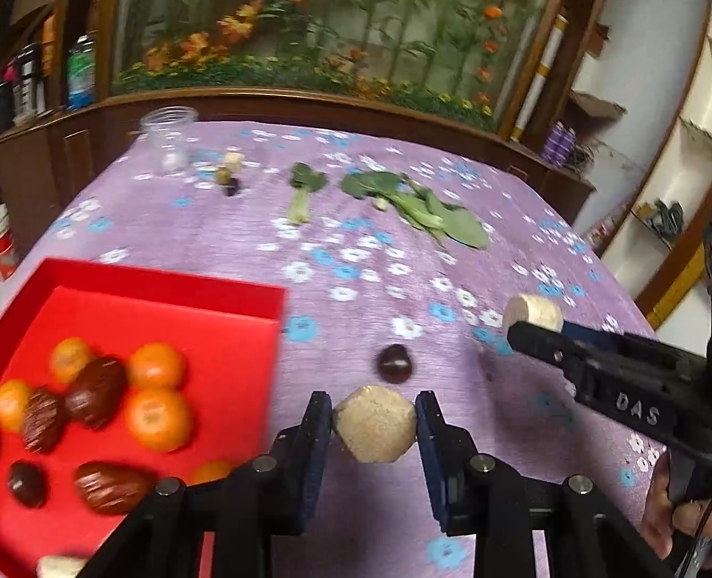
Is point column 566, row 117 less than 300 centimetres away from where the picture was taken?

yes

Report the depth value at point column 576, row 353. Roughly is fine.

Looks like 13 centimetres.

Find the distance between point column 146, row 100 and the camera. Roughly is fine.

93 centimetres.

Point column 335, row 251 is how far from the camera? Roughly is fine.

About 32 centimetres.

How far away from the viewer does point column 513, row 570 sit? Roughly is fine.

4 centimetres from the camera.

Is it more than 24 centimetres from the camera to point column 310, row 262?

yes

